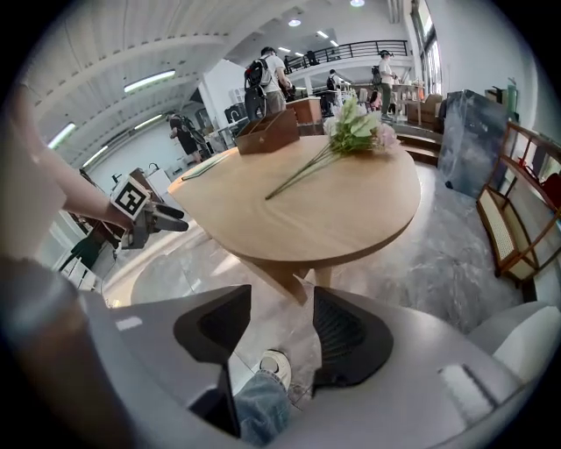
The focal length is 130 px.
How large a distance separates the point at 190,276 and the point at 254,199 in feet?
2.533

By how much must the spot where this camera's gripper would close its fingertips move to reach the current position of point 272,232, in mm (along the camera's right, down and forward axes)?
(-4, -42, 26)

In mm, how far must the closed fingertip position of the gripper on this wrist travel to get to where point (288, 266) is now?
20

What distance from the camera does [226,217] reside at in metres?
0.176

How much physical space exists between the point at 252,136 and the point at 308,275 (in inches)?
22.29

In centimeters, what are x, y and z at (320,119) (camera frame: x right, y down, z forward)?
(62.3, -169.2, 181.2)

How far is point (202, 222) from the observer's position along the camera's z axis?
184 millimetres

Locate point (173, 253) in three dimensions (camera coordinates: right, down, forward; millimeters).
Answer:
(-848, 247, 847)

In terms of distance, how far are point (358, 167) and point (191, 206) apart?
326 millimetres

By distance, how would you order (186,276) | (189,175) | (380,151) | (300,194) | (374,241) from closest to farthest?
(374,241)
(300,194)
(380,151)
(189,175)
(186,276)

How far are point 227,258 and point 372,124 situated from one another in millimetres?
800

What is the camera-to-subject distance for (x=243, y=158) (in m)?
0.426

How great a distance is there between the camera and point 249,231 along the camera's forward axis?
0.471 feet

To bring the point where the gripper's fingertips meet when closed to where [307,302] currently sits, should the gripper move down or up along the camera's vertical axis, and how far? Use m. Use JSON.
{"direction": "down", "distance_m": 0.252}

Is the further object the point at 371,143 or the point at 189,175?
the point at 189,175

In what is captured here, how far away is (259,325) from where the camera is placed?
1.380ft

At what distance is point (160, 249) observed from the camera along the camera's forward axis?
93.1cm

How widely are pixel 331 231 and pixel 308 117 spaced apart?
7.594ft

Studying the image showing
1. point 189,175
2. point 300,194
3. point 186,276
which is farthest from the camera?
point 186,276

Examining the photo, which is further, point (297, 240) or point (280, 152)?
point (280, 152)

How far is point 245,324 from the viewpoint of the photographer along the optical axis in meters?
0.082

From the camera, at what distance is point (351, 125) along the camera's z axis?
20.2 centimetres

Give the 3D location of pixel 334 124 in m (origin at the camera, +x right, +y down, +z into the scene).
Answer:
(0.116, -0.220, 0.244)

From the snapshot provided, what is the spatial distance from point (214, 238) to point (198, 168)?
0.543 m

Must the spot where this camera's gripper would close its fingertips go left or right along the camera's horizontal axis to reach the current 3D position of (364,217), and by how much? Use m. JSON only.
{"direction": "right", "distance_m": 0.086}

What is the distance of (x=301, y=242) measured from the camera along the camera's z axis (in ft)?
0.377

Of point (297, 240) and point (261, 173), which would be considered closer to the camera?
point (297, 240)
